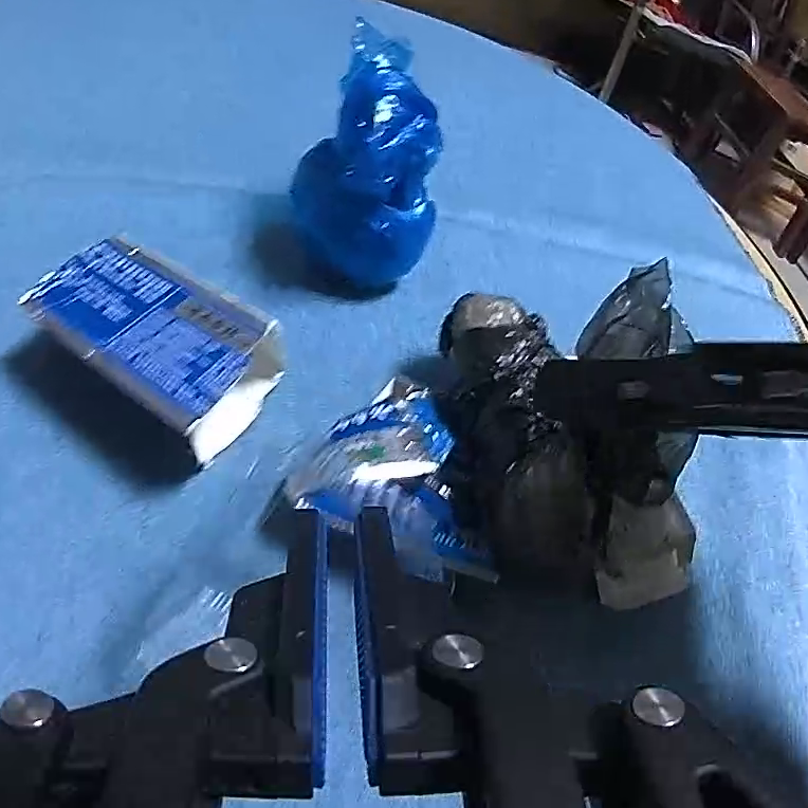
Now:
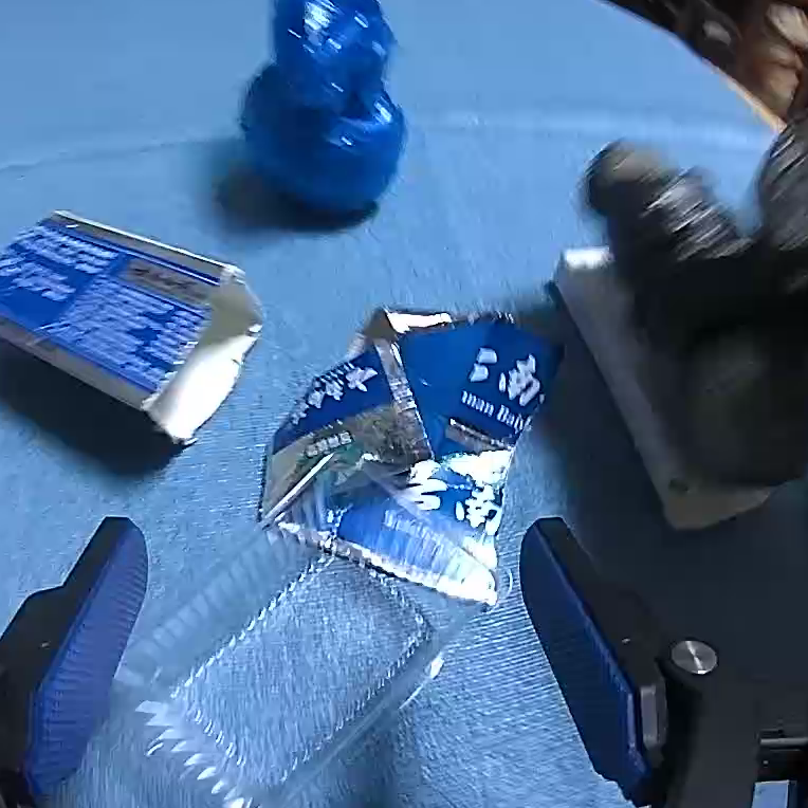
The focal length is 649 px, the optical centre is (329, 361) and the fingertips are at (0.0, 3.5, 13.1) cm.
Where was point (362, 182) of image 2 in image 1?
[389, 264]
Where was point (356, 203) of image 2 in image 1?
[380, 282]
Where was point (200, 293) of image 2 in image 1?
[245, 340]
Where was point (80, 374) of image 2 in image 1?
[130, 392]
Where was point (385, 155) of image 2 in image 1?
[413, 243]
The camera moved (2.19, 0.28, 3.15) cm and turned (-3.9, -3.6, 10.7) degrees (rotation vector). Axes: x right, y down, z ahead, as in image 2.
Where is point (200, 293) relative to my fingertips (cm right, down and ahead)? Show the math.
Same point in image 1: (245, 340)
Lens distortion: small
With the camera's turn undone = (245, 340) rotated by (3.9, 3.6, -10.7) degrees = (279, 308)
Shift in x = 279 - 200 = 79 px
Pixels from centre = 279 - 329 = -50 px
Depth = (focal length · move right - pixels from centre · move ahead) / shift = (649 · 2.19 - (-50) · 3.15) / 79 = (1421.31 - (-157.5)) / 79 = 1578.81 / 79 = 20.0 cm
Right of the camera = (x - centre x) · depth / focal length = (200 - 329) · 20.0 / 649 = -4.0 cm
Down from the camera = (y - centre y) · depth / focal length = (293 - 361) · 20.0 / 649 = -2.1 cm
From the fingertips = (right, down, depth) - fingertips = (-4.0, -2.1, 20.0) - (0.0, 3.5, 13.1) = (-4.0, -5.6, 6.9) cm
Is that point where the fingertips would close? no
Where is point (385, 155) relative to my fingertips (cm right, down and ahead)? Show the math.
Same point in image 1: (413, 243)
Lens distortion: small
With the camera's turn undone = (413, 243) rotated by (3.9, 3.6, -10.7) degrees = (428, 178)
Shift in x = 428 - 385 = 43 px
Pixels from centre = 428 - 329 = 99 px
Depth = (focal length · move right - pixels from centre · move ahead) / shift = (649 · 2.19 - 99 · 3.15) / 43 = (1421.31 - 311.85) / 43 = 1109.46 / 43 = 25.8 cm
Right of the camera ≈ 2.3 cm
Down from the camera ≈ -8.5 cm
From the fingertips = (right, down, depth) - fingertips = (2.3, -8.5, 25.8) - (0.0, 3.5, 13.1) = (2.3, -12.0, 12.7) cm
Is that point where the fingertips would close? no
